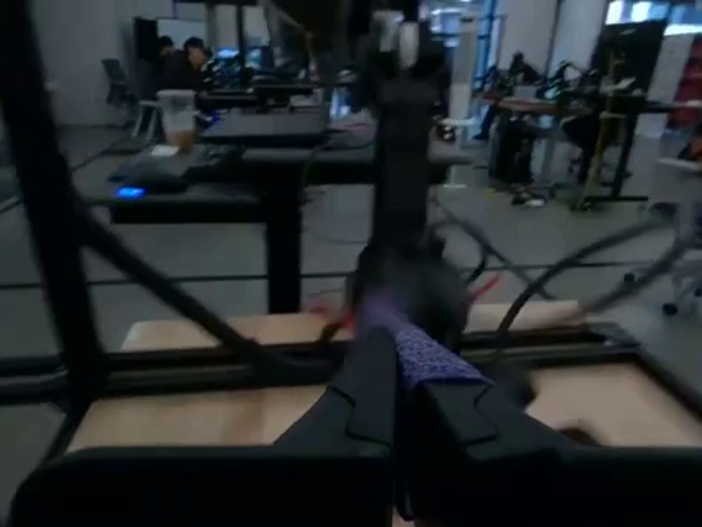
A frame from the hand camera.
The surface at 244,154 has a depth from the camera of 3.1 feet.
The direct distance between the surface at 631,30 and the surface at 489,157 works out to 5.8 feet.
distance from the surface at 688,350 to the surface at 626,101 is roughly 8.7 feet
